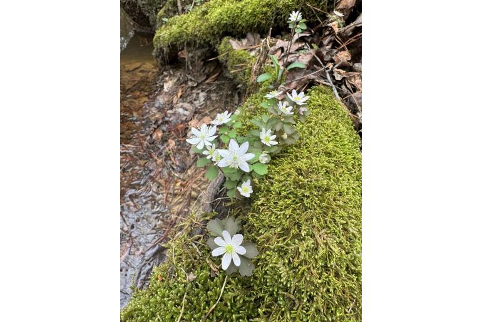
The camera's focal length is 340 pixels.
To grasp the white flower at <229, 249>, the gripper must open about 0.018 m.
In camera coordinates, the white flower at <229, 249> has a depth of 0.161 m.
